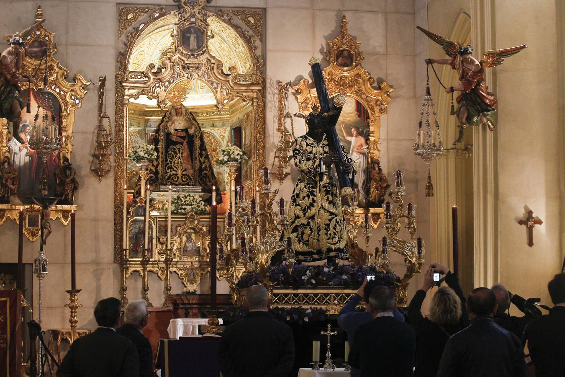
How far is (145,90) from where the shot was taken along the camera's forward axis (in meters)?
14.7

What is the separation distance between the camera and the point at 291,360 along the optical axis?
597 cm

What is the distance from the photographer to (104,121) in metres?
14.5

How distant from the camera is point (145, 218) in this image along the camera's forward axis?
46.6 ft

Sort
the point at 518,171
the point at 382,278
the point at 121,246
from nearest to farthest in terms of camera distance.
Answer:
the point at 382,278, the point at 518,171, the point at 121,246

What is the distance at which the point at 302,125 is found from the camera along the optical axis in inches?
588

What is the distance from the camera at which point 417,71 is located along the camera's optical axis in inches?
606

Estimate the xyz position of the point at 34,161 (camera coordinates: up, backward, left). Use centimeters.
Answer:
(48, -1425, 432)

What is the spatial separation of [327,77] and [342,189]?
5772mm

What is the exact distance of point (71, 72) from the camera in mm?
14523

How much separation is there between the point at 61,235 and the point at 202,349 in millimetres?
6922

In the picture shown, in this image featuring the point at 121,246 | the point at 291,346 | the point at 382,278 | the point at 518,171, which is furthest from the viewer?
the point at 121,246

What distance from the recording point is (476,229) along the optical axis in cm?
1134

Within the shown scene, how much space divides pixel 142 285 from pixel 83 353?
28.6 ft

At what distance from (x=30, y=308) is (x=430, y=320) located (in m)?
9.55

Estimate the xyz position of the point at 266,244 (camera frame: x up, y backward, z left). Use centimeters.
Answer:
(-61, -889, 17)

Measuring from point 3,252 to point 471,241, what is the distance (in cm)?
841

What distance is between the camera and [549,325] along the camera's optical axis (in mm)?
5547

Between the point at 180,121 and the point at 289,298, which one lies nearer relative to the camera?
the point at 289,298

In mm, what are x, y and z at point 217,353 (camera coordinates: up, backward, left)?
(-1610, -7973, 635)

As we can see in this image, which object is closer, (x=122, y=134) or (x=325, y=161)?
(x=325, y=161)

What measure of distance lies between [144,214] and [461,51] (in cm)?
639
